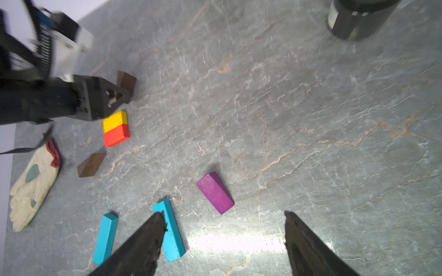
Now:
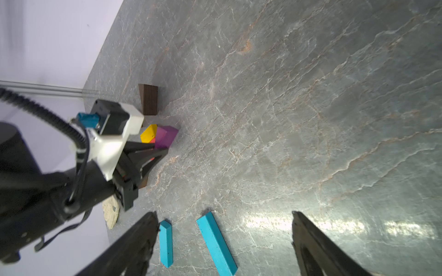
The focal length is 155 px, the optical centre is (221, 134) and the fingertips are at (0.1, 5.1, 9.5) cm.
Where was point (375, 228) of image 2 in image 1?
[289, 202]
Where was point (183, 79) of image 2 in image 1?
[166, 78]
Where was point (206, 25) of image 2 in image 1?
[196, 44]
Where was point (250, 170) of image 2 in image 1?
[213, 161]
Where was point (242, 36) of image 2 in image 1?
[223, 61]
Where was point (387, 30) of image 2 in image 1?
[305, 83]
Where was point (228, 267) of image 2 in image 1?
[178, 249]
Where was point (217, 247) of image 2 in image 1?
[170, 231]
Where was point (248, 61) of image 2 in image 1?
[225, 79]
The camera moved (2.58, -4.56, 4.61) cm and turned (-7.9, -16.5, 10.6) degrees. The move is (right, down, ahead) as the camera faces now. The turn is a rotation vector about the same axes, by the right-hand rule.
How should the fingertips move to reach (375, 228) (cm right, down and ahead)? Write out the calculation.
Same point in image 1: (289, 202)
Lens distortion: small
With the camera's turn undone = (289, 202) rotated by (7.9, 16.5, -10.6) degrees = (358, 169)
Disparity in y = 169 − 228 = -59 px
Pixels from centre = 169 − 134 = 35 px
Depth = (focal length × move down − pixels from centre × move ahead) ÷ disparity = (155 × (-4.56) − 35 × 4.61) ÷ (-59) = (-706.8 − 161.35) ÷ (-59) = -868.15 ÷ (-59) = 14.7 cm
Right of the camera ≈ 14.6 cm
Down from the camera ≈ 8.3 cm
From the fingertips = (right, down, depth) − fingertips = (14.6, 8.3, 14.7) − (0.1, 5.1, 9.5) = (14.5, 3.2, 5.2) cm
Would the fingertips close on that exact spot? no
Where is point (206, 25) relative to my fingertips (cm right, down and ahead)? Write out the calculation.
Same point in image 1: (196, 44)
Lens distortion: small, but non-square pixels can throw off triangulation
Estimated depth ≈ 24.3 cm
Right of the camera ≈ -2.4 cm
Down from the camera ≈ -16.0 cm
From the fingertips = (right, down, depth) − fingertips = (-2.4, -16.0, 24.3) − (0.1, 5.1, 9.5) = (-2.5, -21.1, 14.8) cm
Would the fingertips close on that exact spot? no
